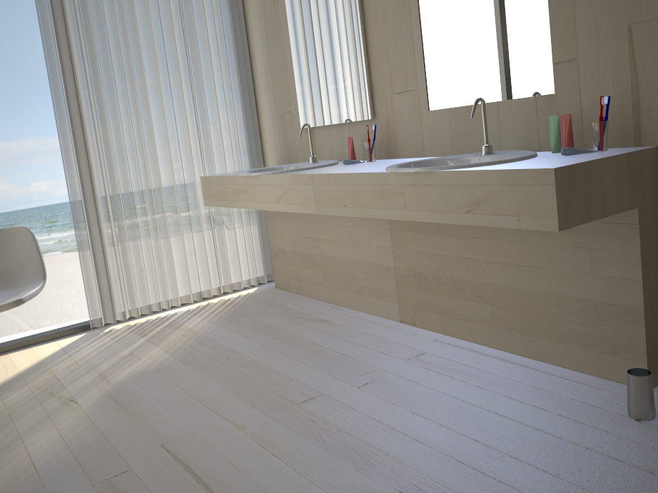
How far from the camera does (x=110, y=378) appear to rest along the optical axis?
2.78m

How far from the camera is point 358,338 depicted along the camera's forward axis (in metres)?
2.91

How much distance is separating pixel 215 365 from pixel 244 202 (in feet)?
2.95

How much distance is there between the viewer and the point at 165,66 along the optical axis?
357cm

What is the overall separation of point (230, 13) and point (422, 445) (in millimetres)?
2870

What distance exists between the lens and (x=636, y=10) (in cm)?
196

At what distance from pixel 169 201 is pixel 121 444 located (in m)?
1.83

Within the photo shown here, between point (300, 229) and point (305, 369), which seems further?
point (300, 229)

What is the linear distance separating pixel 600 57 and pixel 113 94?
2500 millimetres

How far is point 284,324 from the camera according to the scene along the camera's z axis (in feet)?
10.7

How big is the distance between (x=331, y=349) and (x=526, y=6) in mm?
1599

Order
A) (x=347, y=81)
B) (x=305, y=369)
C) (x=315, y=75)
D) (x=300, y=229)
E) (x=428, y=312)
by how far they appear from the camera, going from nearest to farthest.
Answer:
(x=305, y=369) → (x=428, y=312) → (x=347, y=81) → (x=315, y=75) → (x=300, y=229)

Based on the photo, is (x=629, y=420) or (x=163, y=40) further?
(x=163, y=40)

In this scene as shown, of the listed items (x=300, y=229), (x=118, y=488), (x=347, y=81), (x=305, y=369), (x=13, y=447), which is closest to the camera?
(x=118, y=488)

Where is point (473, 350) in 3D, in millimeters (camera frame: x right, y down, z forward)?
(585, 420, 2591)

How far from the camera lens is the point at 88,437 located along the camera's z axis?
87.5 inches

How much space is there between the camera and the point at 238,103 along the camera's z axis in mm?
3880

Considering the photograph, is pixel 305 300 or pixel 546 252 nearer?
pixel 546 252

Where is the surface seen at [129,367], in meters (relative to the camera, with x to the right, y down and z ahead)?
(-0.90, 0.55, 2.88)

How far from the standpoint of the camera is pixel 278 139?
3.91 m

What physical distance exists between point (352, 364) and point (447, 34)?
143 centimetres

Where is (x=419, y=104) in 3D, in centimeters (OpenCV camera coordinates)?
(41, -64, 283)

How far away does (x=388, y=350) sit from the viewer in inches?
107
